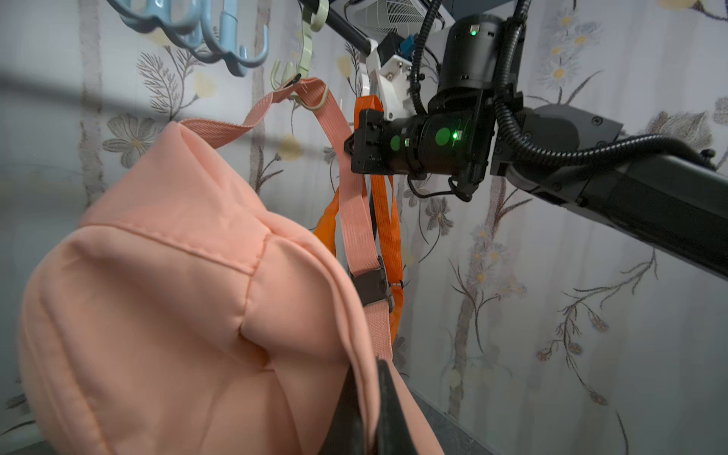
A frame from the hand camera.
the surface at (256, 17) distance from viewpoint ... 61.1 centimetres
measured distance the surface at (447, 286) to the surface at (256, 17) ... 78.7 centimetres
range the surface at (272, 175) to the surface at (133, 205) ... 62.3 centimetres
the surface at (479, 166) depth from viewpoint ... 22.0 centimetres
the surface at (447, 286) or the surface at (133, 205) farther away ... The surface at (447, 286)
